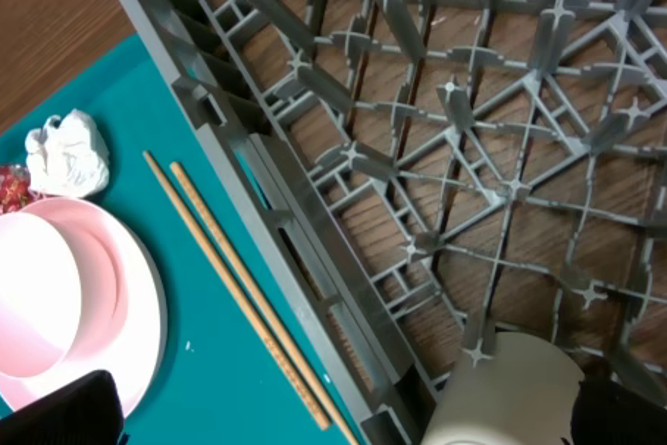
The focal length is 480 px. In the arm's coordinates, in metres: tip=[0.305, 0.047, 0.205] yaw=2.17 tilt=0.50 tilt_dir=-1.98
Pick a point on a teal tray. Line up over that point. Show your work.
Teal tray: at (222, 431)
Where the gripper would land: (439, 279)
Error right in the image ≈ -0.156 m
Error up in the image ≈ -0.120 m
Image right, in the arm's axes = (cos(yaw), sin(yaw)) = (cos(2.17), sin(2.17)) = (-0.564, 0.826)
Image up, in the arm's axes = (-sin(yaw), cos(yaw)) = (-0.826, -0.564)
Move = error right × image right + error up × image up = -0.156 × (-0.564, 0.826) + (-0.120) × (-0.826, -0.564) = (0.187, -0.061) m
Goal = tip + move = (0.305, 0.047) + (0.187, -0.061) = (0.492, -0.014) m
Distance to move = √(0.187² + (-0.061)²) = 0.197 m
Lined up before the move (within 0.02 m)? 0.197 ≥ 0.02, so no
